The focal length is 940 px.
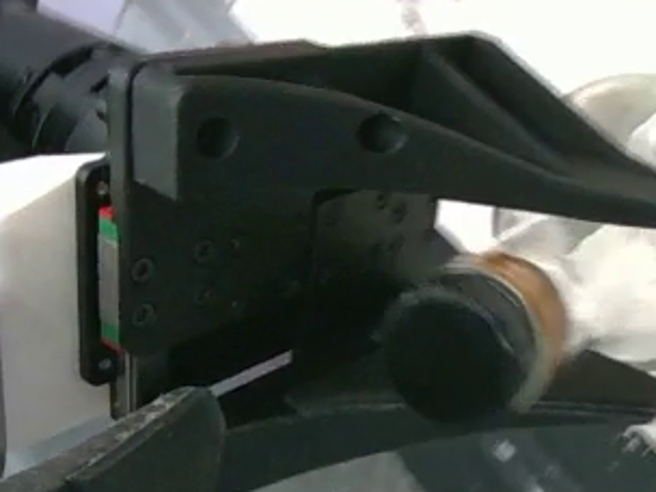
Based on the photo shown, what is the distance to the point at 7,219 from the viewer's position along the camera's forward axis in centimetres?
17.8

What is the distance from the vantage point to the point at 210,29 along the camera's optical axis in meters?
0.740

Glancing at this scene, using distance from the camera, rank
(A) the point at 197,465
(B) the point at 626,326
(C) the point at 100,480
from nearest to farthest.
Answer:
(C) the point at 100,480
(A) the point at 197,465
(B) the point at 626,326

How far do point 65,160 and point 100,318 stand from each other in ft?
0.104

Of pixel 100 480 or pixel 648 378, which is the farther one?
pixel 648 378

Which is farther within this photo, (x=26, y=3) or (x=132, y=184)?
(x=26, y=3)

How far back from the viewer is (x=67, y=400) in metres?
0.199

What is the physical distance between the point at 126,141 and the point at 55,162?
23 millimetres

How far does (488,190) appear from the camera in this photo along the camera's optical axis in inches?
7.54

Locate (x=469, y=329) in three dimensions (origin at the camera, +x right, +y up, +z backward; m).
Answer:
(0.025, -0.015, -0.166)

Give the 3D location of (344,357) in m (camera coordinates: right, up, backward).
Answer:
(0.005, -0.027, -0.227)

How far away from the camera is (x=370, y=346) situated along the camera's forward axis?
23.4 cm

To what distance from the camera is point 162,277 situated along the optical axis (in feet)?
0.644

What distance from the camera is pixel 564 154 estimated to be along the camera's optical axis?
211mm

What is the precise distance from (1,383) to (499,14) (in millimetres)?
381

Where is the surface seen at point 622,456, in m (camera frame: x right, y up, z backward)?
(0.137, -0.098, -0.417)

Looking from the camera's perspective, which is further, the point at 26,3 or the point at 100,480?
the point at 26,3

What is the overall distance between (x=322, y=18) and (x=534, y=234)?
44.5cm

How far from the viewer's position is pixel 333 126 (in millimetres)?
183

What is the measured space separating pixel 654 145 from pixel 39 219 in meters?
0.148

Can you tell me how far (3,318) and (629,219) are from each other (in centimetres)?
12.3

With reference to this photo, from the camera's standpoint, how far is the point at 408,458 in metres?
0.534

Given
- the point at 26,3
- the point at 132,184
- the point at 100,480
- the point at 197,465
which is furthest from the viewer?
the point at 26,3
